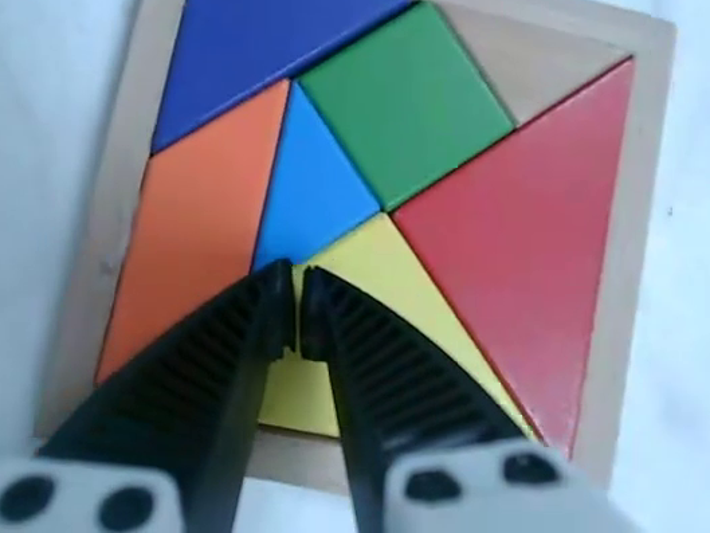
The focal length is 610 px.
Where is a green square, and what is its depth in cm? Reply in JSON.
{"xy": [408, 105], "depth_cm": 13.9}
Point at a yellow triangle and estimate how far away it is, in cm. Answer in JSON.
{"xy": [396, 278], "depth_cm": 13.7}
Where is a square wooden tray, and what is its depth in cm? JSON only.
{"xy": [624, 226], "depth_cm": 14.1}
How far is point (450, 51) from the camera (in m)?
0.141
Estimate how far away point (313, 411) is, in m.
0.133
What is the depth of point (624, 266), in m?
0.141
